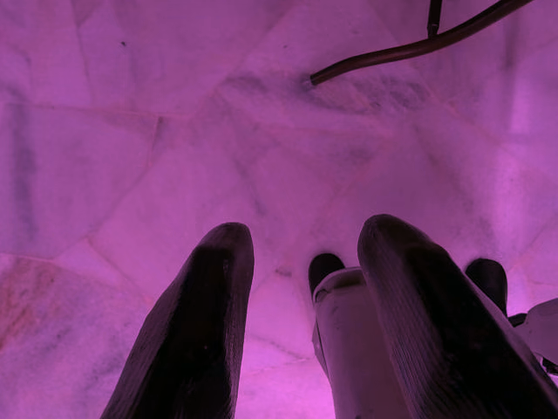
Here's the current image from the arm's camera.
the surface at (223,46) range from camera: 28 in
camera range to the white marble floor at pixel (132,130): 27 in
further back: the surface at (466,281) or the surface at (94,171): The surface at (94,171)
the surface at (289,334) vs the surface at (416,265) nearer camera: The surface at (416,265)
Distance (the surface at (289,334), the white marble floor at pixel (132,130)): 19 in
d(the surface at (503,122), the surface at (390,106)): 8 in
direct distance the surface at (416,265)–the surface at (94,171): 29 in
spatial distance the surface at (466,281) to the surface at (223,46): 29 in
